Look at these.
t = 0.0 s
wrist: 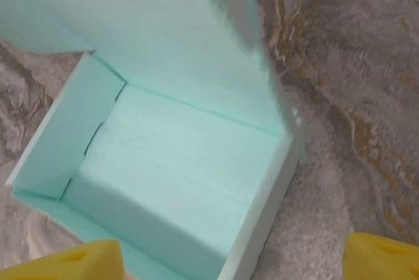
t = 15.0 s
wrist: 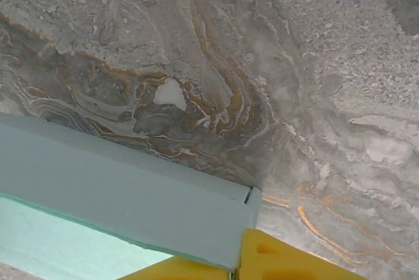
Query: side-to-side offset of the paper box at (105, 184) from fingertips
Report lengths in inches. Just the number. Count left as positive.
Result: +1.3
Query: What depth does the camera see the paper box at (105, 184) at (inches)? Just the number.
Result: 3.5
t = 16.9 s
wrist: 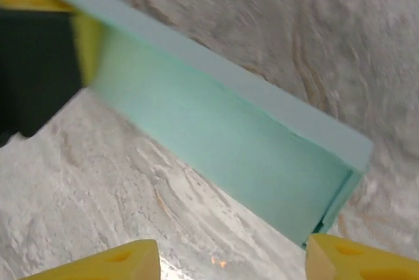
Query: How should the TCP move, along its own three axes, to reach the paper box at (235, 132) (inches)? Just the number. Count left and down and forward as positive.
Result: [-0.1, -0.5, +1.9]
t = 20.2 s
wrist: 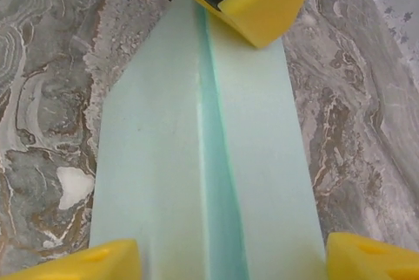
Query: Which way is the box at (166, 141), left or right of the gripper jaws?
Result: left
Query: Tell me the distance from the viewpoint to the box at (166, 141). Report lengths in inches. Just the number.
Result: 4.4
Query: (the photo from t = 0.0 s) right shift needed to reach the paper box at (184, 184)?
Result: No.
